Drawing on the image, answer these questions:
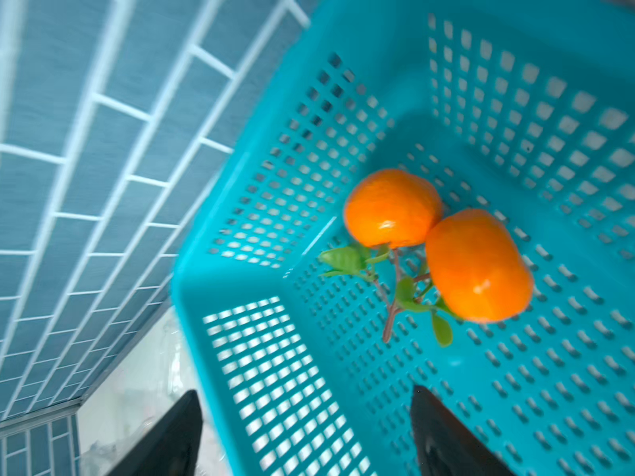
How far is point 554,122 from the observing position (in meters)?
0.135

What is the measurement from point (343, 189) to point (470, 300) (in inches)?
5.08

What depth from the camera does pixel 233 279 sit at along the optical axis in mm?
248

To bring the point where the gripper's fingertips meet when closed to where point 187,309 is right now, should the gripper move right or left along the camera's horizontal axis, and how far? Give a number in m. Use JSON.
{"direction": "left", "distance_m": 0.102}

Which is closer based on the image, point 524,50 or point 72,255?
point 524,50

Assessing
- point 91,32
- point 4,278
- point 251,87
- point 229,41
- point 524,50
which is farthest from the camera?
point 4,278

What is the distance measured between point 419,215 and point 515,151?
6.4 cm

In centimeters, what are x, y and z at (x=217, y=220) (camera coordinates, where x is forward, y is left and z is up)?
(20.1, 7.7, 1.2)

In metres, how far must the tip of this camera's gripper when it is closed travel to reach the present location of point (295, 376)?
0.141

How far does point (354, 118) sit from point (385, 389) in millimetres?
196

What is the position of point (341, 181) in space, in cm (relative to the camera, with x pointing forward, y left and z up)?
(23.1, -2.0, 4.4)

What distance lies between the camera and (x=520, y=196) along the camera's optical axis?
183mm

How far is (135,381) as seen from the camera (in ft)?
1.620

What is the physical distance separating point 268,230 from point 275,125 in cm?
8.7

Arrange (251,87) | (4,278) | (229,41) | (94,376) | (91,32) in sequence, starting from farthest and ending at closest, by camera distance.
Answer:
(94,376), (4,278), (251,87), (229,41), (91,32)

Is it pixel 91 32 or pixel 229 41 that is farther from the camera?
pixel 229 41

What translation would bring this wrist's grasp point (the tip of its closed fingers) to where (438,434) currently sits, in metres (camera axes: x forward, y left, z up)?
(-0.018, -0.039, 0.003)

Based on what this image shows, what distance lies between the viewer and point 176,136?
238 mm

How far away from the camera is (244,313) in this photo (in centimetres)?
23.7

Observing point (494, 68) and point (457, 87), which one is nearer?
point (494, 68)

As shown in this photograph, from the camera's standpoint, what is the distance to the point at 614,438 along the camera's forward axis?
15.3 centimetres

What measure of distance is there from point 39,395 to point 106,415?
0.184 meters

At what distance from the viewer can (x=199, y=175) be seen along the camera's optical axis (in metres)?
0.292

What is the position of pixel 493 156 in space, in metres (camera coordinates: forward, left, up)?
(0.183, -0.112, 0.049)

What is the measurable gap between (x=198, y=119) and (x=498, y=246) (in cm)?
23.9

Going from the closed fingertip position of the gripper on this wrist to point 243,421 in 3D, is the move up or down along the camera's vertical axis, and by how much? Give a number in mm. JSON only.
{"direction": "down", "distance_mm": 66}

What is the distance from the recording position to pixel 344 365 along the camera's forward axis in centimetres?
23.8
